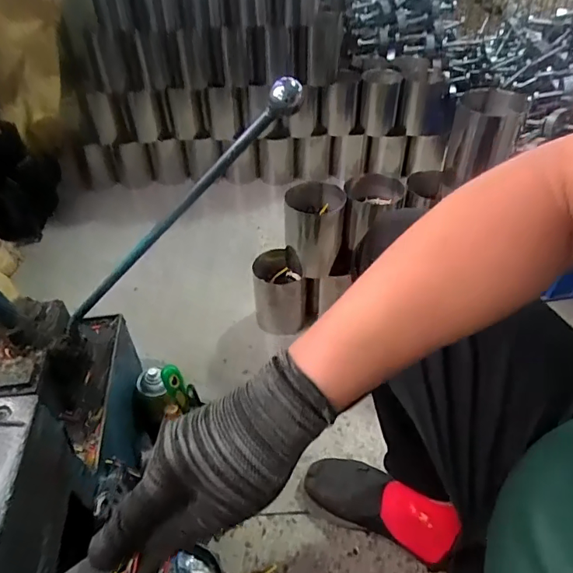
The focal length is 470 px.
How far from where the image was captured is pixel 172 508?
11.65 inches

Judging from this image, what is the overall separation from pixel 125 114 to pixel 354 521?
1294 mm

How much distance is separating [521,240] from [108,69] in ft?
4.585

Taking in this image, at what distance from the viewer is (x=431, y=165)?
1.577m

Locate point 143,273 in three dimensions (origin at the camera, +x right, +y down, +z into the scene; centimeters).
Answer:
(-38.0, -3.5, 124.9)

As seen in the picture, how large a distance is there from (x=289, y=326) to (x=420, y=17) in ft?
3.912

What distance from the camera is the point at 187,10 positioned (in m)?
1.233

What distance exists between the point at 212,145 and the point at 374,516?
1.186 meters

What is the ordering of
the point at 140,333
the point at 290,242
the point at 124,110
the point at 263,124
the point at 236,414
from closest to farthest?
the point at 236,414, the point at 263,124, the point at 290,242, the point at 140,333, the point at 124,110

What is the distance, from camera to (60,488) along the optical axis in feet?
1.535

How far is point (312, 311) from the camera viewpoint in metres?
1.053

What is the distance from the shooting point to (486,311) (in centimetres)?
32.9

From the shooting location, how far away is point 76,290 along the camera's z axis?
1287 mm

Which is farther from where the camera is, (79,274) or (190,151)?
(190,151)

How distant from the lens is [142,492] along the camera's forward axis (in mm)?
295

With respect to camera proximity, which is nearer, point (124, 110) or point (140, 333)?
point (140, 333)

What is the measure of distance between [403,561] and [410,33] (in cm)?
153.1

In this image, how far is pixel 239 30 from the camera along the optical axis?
1283mm

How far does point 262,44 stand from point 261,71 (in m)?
0.065

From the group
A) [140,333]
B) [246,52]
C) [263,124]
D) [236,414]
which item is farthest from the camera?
[246,52]

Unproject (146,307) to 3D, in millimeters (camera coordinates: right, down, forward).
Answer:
(-355, 53, 1191)

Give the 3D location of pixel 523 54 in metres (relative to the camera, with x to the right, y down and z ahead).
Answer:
(0.761, -0.746, 1.534)

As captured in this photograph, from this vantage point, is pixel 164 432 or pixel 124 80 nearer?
pixel 164 432
